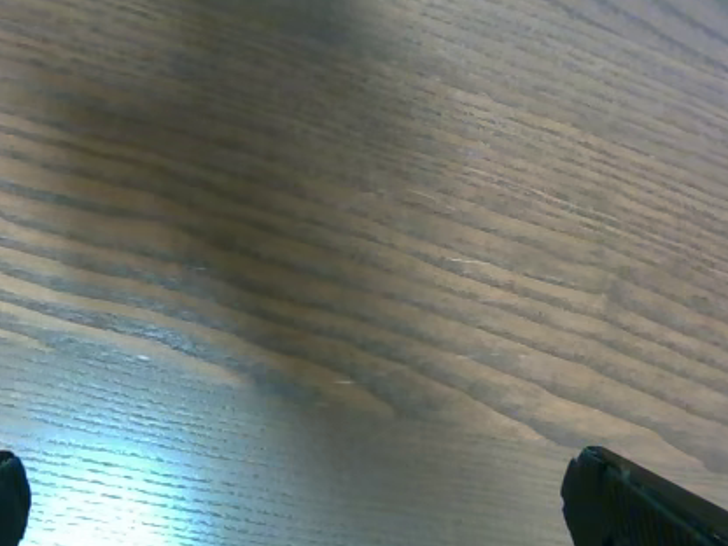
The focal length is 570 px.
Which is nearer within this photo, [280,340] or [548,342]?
[280,340]

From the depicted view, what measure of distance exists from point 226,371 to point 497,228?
0.431ft

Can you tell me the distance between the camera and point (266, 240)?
223 millimetres

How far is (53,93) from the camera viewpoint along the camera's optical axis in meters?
0.20

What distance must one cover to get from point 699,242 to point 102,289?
27.3 cm

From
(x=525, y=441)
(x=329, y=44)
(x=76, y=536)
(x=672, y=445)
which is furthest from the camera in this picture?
(x=672, y=445)

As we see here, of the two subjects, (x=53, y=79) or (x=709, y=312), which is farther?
(x=709, y=312)

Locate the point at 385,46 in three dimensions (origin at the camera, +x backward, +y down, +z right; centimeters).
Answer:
(-24.2, -9.5, 0.9)

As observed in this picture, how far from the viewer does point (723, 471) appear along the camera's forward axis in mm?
293

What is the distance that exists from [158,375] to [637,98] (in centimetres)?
25.0

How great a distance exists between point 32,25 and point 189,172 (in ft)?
0.26

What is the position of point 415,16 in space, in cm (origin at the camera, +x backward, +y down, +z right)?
(-24.7, -11.0, 2.1)

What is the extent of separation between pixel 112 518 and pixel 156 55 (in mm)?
176

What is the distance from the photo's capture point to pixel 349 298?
233 mm

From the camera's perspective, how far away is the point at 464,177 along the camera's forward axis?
0.826 ft

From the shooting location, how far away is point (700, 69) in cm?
29.6

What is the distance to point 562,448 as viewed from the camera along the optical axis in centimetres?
26.4

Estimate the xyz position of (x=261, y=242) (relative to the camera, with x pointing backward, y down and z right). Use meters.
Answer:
(-0.222, -0.012, -0.041)

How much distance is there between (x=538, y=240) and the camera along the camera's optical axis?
263 millimetres

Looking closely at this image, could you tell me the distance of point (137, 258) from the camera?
0.677 feet

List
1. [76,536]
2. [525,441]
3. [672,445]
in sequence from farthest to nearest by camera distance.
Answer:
1. [672,445]
2. [525,441]
3. [76,536]

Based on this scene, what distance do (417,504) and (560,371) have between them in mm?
87

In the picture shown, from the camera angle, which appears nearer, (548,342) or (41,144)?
(41,144)
